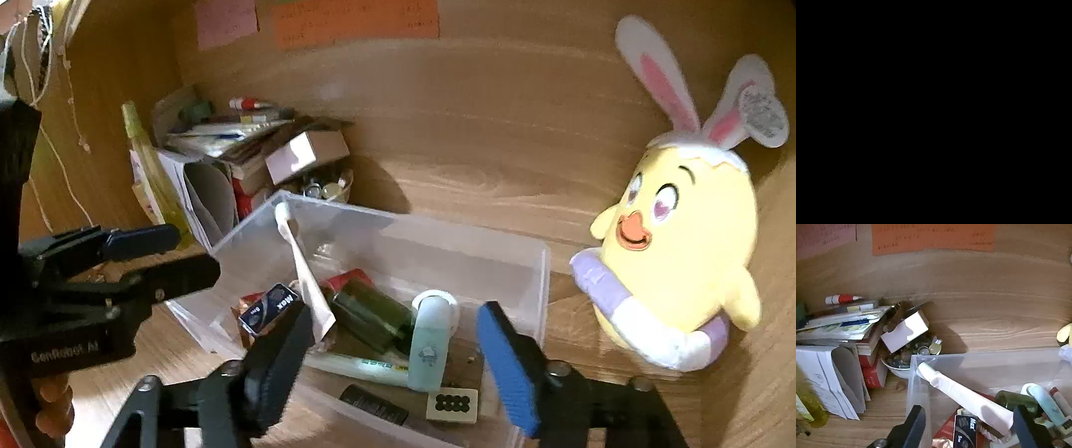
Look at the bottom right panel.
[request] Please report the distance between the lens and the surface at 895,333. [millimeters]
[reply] about 277 millimeters
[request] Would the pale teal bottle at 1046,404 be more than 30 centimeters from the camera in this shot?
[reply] nope
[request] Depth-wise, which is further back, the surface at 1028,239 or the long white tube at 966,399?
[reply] the surface at 1028,239
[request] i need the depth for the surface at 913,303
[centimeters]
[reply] about 33.1 centimeters
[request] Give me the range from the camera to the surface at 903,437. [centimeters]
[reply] about 8.0 centimeters
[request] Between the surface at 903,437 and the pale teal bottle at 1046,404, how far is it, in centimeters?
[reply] about 21.2 centimeters
